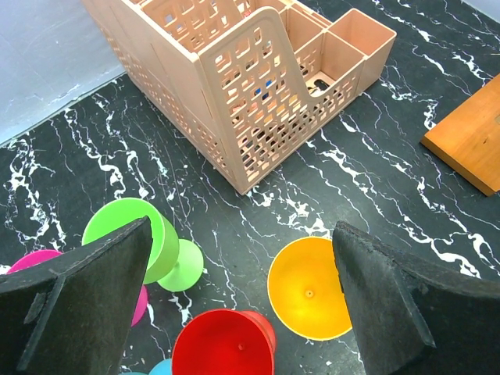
Q1. Reading the photo left to right like a line of English text, do you come to the wooden board at pixel (464, 140) after or before the photo's centre? Return JSON.
A1. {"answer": "after"}

Q2. If the robot grabbed at the view's centre and missed the wooden board at pixel (464, 140), which way should the next attempt move, left or right? Return JSON.
A2. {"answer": "right"}

